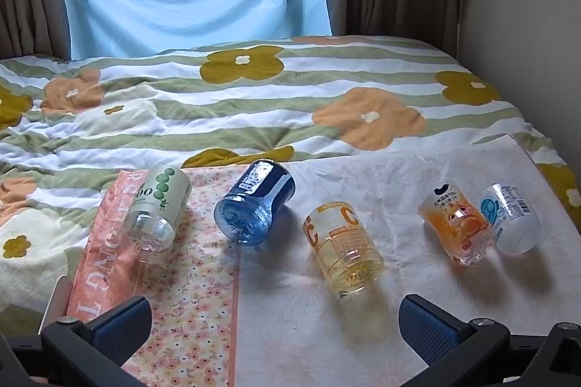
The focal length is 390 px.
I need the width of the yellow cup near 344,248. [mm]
Something like 57 mm.

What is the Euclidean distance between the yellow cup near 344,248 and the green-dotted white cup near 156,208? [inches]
Best guess: 8.0 in.

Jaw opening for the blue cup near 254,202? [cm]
Looks like 5.8 cm.

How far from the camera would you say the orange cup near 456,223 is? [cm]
It's roughly 38.0 cm from the lens.

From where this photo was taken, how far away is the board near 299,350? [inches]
Roughly 13.7 in from the viewpoint.

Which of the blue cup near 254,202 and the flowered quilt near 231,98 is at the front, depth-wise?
Should be the blue cup.

